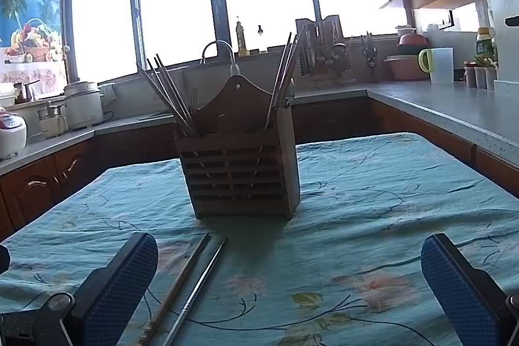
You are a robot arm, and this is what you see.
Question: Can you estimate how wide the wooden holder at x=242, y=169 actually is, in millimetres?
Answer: Edge to edge, the wooden holder at x=242, y=169 spans 154 millimeters.

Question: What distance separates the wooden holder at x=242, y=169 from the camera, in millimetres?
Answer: From the viewpoint of this photo, the wooden holder at x=242, y=169 is 390 millimeters away.

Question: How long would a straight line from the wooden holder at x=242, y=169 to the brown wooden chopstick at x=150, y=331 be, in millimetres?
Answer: The wooden holder at x=242, y=169 and the brown wooden chopstick at x=150, y=331 are 227 millimeters apart.

